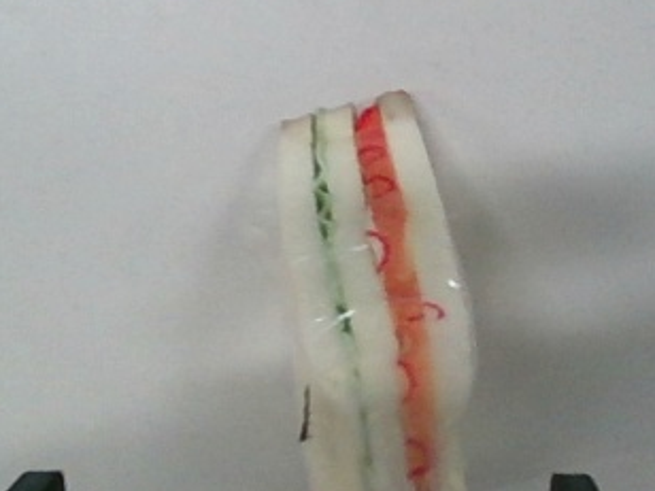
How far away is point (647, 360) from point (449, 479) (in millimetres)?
110

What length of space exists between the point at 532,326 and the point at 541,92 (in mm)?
86

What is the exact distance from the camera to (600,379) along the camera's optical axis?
12.12 inches

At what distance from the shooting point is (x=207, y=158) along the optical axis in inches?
11.62

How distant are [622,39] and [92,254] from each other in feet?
0.668

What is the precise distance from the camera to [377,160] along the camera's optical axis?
0.876 feet

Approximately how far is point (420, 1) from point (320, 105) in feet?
0.163

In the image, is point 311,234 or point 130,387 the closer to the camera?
point 311,234

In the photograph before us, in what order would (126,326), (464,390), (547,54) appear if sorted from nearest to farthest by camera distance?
(464,390)
(547,54)
(126,326)

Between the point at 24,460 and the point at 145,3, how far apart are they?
17.7 centimetres

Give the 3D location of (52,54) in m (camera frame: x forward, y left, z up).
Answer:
(0.289, 0.095, 0.066)

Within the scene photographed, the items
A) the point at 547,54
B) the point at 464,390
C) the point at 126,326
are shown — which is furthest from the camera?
the point at 126,326

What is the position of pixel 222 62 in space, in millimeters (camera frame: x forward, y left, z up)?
(288, 36, 64)

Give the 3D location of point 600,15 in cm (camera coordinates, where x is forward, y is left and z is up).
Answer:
(27.9, -9.5, 8.0)

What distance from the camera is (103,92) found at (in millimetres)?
291

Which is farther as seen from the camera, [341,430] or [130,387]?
[130,387]

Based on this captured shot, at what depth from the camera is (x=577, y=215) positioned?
29.4cm

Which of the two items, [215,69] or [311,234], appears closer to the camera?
[311,234]

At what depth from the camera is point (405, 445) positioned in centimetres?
23.5

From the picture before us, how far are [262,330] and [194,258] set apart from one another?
0.037 m

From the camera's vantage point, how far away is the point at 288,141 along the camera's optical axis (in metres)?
0.284

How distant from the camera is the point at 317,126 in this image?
28.3 centimetres

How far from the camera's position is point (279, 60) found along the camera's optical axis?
28.7cm
